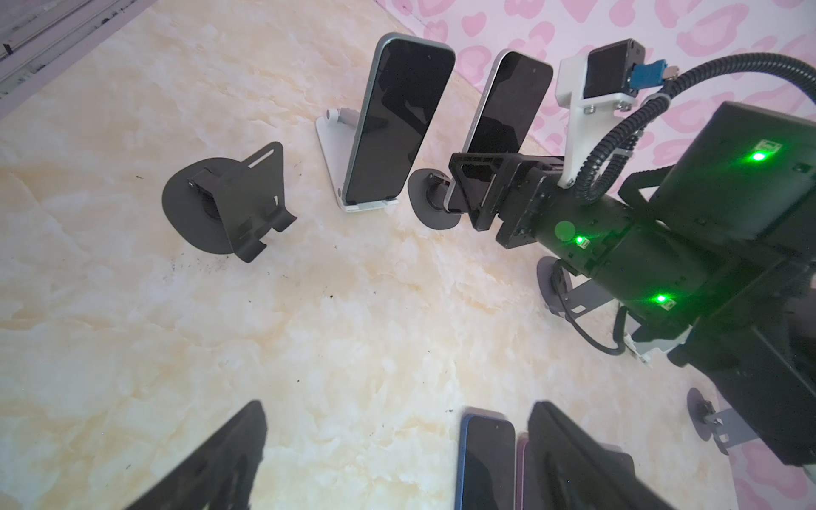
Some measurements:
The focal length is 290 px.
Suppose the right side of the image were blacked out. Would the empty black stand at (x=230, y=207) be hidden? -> no
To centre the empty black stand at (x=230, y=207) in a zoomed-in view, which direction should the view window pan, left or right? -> left
